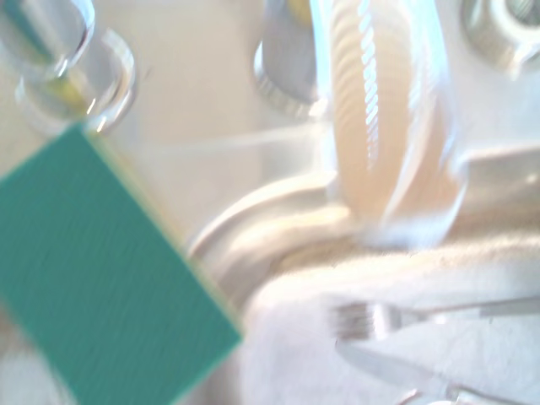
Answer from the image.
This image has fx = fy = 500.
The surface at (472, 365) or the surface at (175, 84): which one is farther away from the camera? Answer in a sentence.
In this photo, of the surface at (472, 365) and the surface at (175, 84), the more distant one is the surface at (472, 365).

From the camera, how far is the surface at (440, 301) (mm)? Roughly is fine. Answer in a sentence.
The surface at (440, 301) lies at roughly 411 mm from the camera.

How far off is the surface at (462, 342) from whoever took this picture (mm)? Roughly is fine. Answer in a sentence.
Measured from the camera, the surface at (462, 342) is 411 mm away.

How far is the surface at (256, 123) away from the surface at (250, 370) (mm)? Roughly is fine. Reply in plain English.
Straight-line distance, the surface at (256, 123) to the surface at (250, 370): 223 mm.

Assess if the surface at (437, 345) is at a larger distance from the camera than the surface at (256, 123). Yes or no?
yes

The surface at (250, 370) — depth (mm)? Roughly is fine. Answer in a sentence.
The depth at the surface at (250, 370) is 395 mm.

